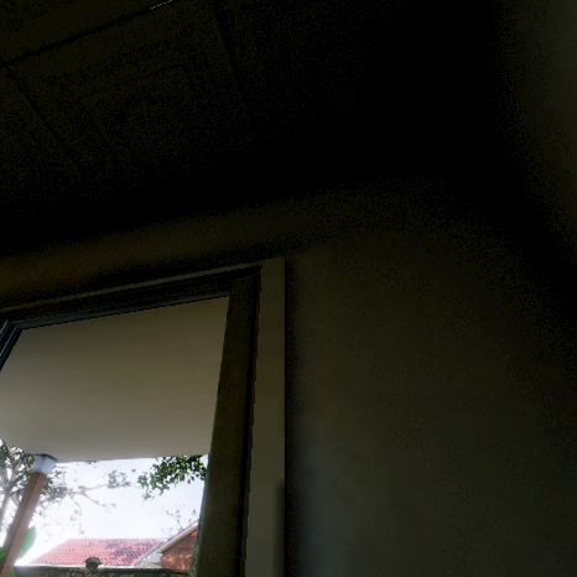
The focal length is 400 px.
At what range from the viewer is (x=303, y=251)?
1682 mm

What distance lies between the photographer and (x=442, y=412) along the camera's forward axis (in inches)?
45.3

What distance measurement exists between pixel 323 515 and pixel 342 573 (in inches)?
4.8

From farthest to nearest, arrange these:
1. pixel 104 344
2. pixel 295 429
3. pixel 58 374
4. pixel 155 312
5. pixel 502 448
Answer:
1. pixel 58 374
2. pixel 104 344
3. pixel 155 312
4. pixel 295 429
5. pixel 502 448

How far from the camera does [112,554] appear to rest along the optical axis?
45.2 metres

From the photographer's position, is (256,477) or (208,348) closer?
(256,477)

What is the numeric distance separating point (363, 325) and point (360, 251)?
0.35m

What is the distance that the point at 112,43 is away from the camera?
62.9 inches

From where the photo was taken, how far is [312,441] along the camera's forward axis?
1179 millimetres

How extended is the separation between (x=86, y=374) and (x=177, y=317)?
1.23 meters

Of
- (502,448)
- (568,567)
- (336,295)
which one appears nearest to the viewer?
(568,567)

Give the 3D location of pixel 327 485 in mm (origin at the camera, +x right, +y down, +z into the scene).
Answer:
(98, 523, 1097)

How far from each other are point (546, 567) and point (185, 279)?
1.42 metres

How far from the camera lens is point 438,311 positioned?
1.35 m

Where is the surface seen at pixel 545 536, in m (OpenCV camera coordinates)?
(0.55, 0.54, 0.94)

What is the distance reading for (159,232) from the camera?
2.04 metres

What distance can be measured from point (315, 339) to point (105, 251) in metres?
1.32

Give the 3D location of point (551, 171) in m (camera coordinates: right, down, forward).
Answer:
(0.80, -0.36, 1.27)

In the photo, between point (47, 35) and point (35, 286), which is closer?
point (47, 35)

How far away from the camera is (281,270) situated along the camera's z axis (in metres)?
1.60

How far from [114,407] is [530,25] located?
3.91 metres

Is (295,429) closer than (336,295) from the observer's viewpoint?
Yes

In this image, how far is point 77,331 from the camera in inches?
106
